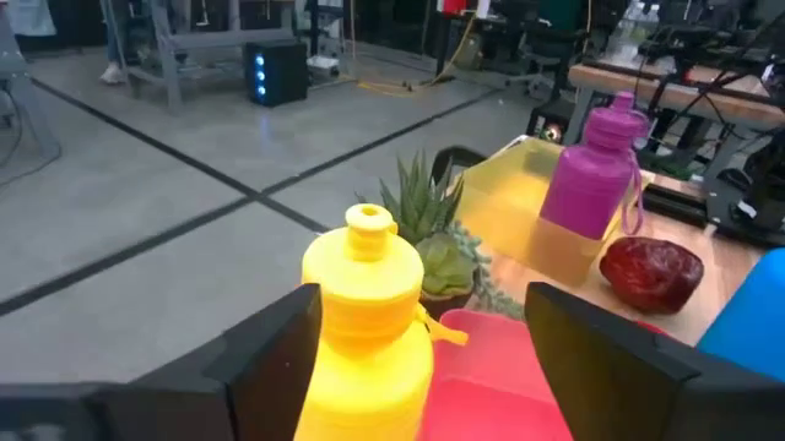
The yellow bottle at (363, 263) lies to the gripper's left.
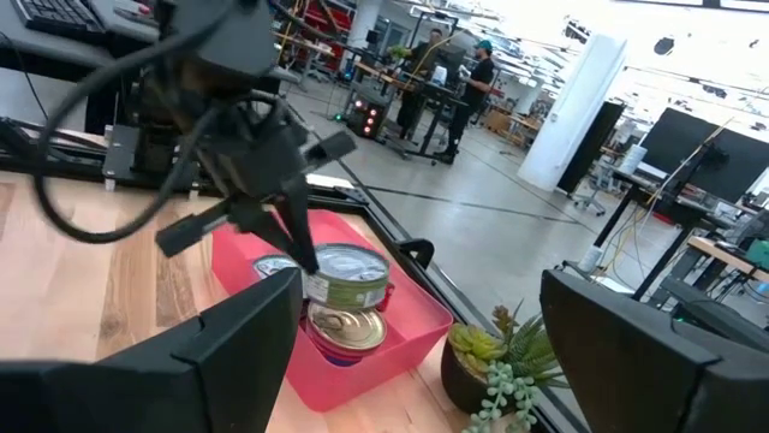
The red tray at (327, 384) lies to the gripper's left.
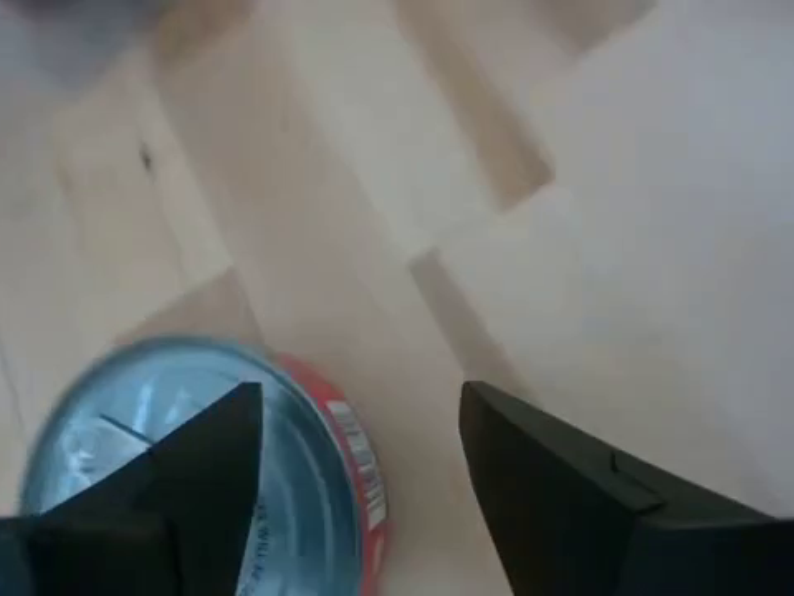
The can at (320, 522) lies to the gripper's left.
